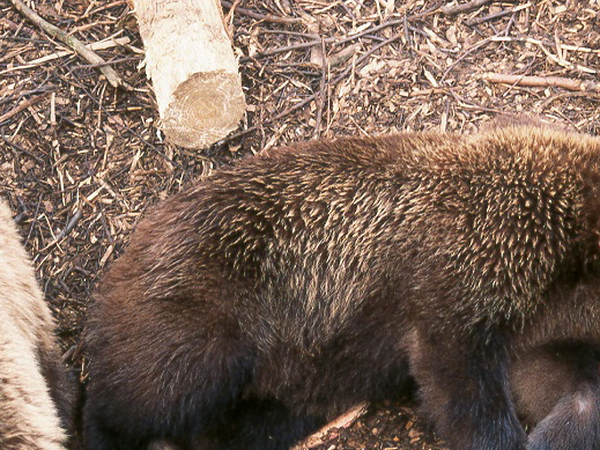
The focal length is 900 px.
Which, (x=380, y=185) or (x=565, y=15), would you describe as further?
(x=565, y=15)

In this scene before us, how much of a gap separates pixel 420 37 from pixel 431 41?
0.10m

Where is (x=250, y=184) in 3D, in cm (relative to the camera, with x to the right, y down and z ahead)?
(-31, -25, 564)

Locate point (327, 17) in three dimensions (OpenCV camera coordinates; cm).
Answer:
(23, -170, 742)

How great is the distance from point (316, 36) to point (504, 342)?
3.24 meters

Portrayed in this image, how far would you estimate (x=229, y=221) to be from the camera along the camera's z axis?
548 cm

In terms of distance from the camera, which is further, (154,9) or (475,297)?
(154,9)

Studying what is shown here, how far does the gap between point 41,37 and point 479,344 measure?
4.36m

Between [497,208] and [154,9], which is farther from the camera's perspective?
[154,9]

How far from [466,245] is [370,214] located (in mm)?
629

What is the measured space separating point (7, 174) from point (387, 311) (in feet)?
10.3

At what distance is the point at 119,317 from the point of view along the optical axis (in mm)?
5497

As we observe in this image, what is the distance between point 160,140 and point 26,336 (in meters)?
2.11

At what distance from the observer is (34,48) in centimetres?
727

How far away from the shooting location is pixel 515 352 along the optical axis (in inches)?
208

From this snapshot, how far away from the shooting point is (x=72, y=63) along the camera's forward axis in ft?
23.6

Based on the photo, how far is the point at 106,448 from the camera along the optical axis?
5563 millimetres

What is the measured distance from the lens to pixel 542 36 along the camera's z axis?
7.14 metres

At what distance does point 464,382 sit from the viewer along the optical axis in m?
5.08

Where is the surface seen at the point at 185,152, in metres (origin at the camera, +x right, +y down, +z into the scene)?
(-0.86, -0.55, 6.82)

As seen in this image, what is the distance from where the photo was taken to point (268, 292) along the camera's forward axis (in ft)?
18.0
